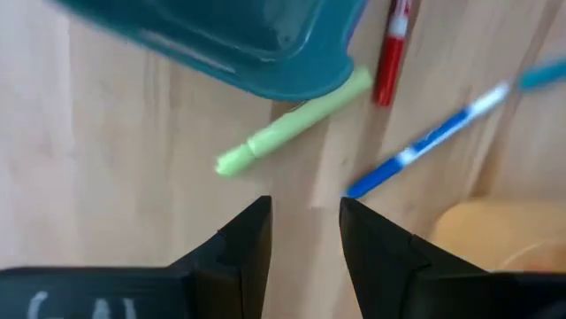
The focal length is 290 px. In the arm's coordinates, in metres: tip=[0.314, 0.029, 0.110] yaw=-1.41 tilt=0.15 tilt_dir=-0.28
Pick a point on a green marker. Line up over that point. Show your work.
Green marker: pixel (289, 125)
Where the gripper would land: (289, 157)
Error right in the picture ≈ -0.001 m
Error up in the picture ≈ 0.024 m
Picture right, in the arm's axes = (cos(yaw), sin(yaw)) = (cos(-1.41), sin(-1.41)) = (0.160, -0.987)
Picture up, in the arm's axes = (-sin(yaw), cos(yaw)) = (0.987, 0.160)
Move = error right × picture right + error up × picture up = -0.001 × (0.160, -0.987) + 0.024 × (0.987, 0.160) = (0.024, 0.005) m
Goal = tip + move = (0.314, 0.029) + (0.024, 0.005) = (0.338, 0.034) m
Length of the move = √(0.024² + 0.005²) = 0.025 m
Lined up before the move (within 0.02 m)? 0.025 ≥ 0.02, so no
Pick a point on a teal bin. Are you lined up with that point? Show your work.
Teal bin: pixel (268, 44)
Where the gripper would land: (289, 157)
Error right in the picture ≈ -0.015 m
Error up in the picture ≈ 0.076 m
Picture right, in the arm's axes = (cos(yaw), sin(yaw)) = (cos(-1.41), sin(-1.41)) = (0.160, -0.987)
Picture up, in the arm's axes = (-sin(yaw), cos(yaw)) = (0.987, 0.160)
Move = error right × picture right + error up × picture up = -0.015 × (0.160, -0.987) + 0.076 × (0.987, 0.160) = (0.073, 0.027) m
Goal = tip + move = (0.314, 0.029) + (0.073, 0.027) = (0.387, 0.056) m
Length of the move = √(0.073² + 0.027²) = 0.078 m
Lined up (within 0.02 m)? 0.078 ≥ 0.02, so no
